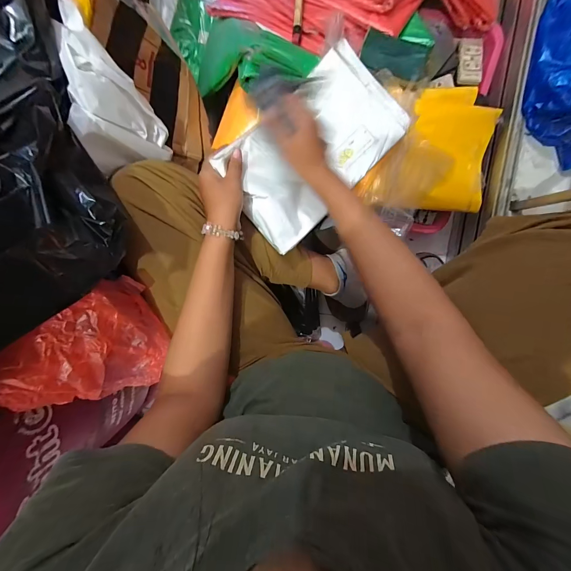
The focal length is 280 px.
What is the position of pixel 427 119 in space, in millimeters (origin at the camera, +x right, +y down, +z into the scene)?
(249, -291, 488)

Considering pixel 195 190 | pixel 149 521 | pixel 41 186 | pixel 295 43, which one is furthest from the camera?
pixel 295 43

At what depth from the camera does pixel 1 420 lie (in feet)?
1.093

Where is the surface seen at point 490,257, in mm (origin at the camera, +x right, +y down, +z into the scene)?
(232, -32, 314)

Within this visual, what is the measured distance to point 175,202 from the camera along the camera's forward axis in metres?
0.371

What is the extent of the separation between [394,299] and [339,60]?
0.373m

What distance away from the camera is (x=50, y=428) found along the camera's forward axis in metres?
0.382

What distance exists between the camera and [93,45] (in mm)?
301

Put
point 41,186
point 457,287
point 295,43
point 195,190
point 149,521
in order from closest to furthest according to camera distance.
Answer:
point 149,521
point 41,186
point 457,287
point 195,190
point 295,43

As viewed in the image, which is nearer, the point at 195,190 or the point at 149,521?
the point at 149,521

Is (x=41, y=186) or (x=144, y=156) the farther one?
(x=144, y=156)

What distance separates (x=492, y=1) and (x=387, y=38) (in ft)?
0.694

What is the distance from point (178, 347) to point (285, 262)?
215 mm

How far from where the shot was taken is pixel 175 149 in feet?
1.485

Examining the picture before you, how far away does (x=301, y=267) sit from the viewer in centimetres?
47.6

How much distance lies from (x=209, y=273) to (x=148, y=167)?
0.559ft

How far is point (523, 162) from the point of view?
18.15 inches

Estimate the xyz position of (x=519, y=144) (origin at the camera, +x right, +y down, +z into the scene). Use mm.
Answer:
(381, -230, 452)

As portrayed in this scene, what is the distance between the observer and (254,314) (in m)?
0.417

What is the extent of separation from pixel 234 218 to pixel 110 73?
215 millimetres

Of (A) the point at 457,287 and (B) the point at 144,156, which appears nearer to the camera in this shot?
(A) the point at 457,287

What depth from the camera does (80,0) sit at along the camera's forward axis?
0.281m

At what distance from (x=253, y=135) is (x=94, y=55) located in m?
0.198
